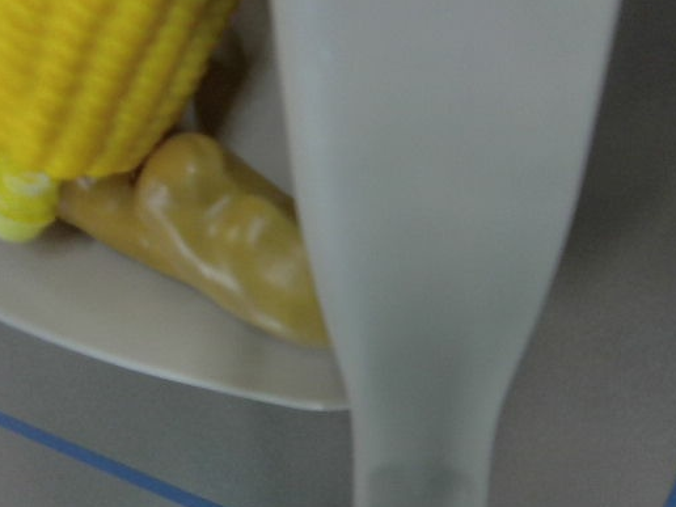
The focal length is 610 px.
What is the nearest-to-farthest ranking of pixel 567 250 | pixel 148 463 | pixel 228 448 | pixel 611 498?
pixel 567 250 → pixel 611 498 → pixel 228 448 → pixel 148 463

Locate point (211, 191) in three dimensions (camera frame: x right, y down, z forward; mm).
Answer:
(-30, -15, 145)

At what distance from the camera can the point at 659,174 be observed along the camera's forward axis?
5.01 inches

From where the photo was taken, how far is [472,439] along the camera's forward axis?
0.114m

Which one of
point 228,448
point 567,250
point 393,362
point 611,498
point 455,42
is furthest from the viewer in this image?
point 228,448

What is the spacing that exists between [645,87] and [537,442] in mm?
102

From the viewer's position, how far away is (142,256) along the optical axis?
16.2 centimetres

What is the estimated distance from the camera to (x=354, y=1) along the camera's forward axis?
8.7 centimetres

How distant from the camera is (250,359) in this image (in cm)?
16.2

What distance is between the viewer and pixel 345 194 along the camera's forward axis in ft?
0.319

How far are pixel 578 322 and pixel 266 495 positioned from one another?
14.6cm

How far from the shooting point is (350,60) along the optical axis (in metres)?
0.090

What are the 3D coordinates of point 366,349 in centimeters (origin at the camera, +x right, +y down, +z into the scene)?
(0.5, 1.7, 10.9)

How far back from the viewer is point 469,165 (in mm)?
94

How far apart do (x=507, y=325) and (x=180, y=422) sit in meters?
0.171

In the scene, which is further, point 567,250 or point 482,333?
point 567,250

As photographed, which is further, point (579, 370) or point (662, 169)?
point (579, 370)

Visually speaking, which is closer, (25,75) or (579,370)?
(25,75)

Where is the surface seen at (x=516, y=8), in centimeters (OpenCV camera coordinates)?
(2.6, -3.5, 8.6)

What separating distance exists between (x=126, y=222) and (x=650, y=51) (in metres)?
0.127

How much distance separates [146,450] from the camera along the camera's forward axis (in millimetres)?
260

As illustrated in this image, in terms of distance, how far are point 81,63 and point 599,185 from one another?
0.112m

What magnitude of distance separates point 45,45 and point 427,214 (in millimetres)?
82
